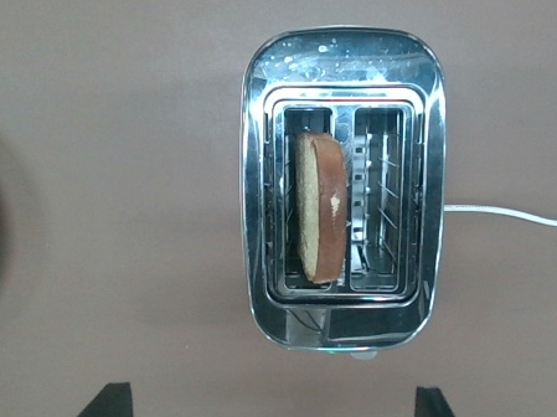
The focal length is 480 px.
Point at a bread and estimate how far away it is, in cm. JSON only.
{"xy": [320, 153], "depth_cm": 31.2}
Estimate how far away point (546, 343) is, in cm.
57.5
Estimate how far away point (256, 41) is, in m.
0.516
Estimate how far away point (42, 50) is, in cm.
52.0
